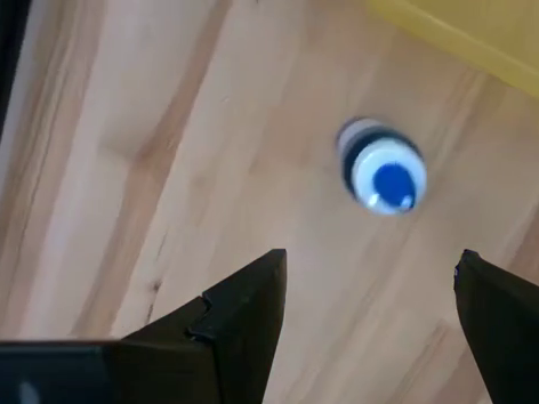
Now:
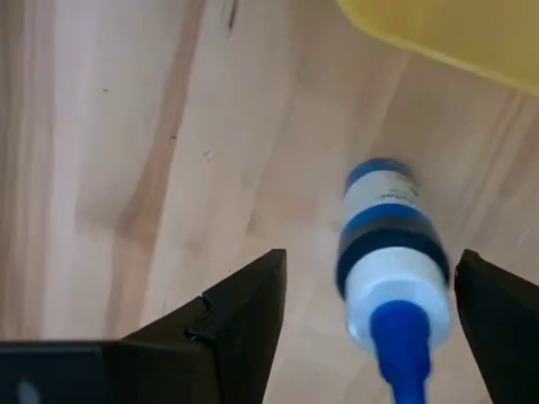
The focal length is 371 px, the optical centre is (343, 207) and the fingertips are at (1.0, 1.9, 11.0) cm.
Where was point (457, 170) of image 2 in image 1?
[423, 127]
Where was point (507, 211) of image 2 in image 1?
[457, 163]
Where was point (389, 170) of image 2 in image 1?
[375, 128]
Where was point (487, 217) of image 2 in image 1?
[443, 166]
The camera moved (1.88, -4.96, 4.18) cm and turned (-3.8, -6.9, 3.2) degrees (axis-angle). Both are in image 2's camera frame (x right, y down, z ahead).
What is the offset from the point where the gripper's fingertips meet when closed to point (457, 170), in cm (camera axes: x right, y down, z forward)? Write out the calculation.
Same point in image 1: (423, 127)
Lens distortion: small
Corrected for the turn = (423, 127) rotated by (3.8, 6.9, -3.2) degrees = (467, 92)
Parallax in y = 92 − 170 = -78 px
Pixels from centre = 92 − 207 = -115 px
Depth = (focal length × move down − pixels from centre × move ahead) / parallax = (371 × (-4.96) − (-115) × 4.18) / (-78) = (-1840.16 − (-480.7)) / (-78) = -1359.46 / (-78) = 17.4 cm
Right of the camera = (x − centre x) × depth / focal length = (457 − 343) × 17.4 / 371 = 5.3 cm
Down from the camera = (y − centre y) × depth / focal length = (170 − 207) × 17.4 / 371 = -1.7 cm
From the fingertips = (right, down, depth) − fingertips = (5.3, -1.7, 17.4) − (1.0, 1.9, 11.0) = (4.3, -3.6, 6.4) cm
If I closed now, would that point be between the fingertips? no
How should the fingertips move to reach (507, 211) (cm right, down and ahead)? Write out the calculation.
Same point in image 1: (457, 163)
Lens distortion: small
Corrected for the turn = (457, 163) rotated by (3.8, 6.9, -3.2) degrees = (506, 127)
Parallax in y = 127 − 211 = -84 px
Pixels from centre = 127 − 207 = -80 px
Depth = (focal length × move down − pixels from centre × move ahead) / parallax = (371 × (-4.96) − (-80) × 4.18) / (-84) = (-1840.16 − (-334.4)) / (-84) = -1505.76 / (-84) = 17.9 cm
Right of the camera = (x − centre x) × depth / focal length = (507 − 343) × 17.9 / 371 = 7.9 cm
Down from the camera = (y − centre y) × depth / focal length = (211 − 207) × 17.9 / 371 = 0.2 cm
From the fingertips = (right, down, depth) − fingertips = (7.9, 0.2, 17.9) − (1.0, 1.9, 11.0) = (6.9, -1.7, 6.9) cm
If I closed now, would that point be between the fingertips? no
